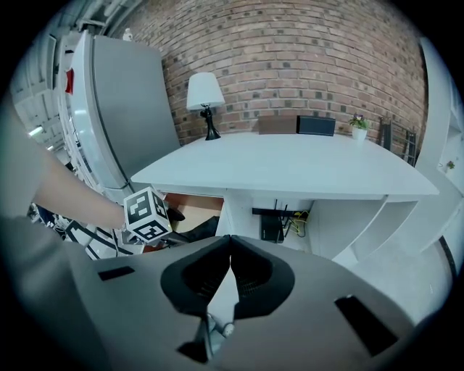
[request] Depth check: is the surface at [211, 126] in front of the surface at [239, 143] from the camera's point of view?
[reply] No.
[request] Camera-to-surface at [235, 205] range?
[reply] Roughly 0.396 m.
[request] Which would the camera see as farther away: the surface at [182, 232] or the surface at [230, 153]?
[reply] The surface at [182, 232].
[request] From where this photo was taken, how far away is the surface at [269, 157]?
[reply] Roughly 0.284 m.
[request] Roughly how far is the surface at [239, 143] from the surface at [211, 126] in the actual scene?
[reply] Roughly 0.266 m.
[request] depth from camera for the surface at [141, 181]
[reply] Roughly 0.286 m.
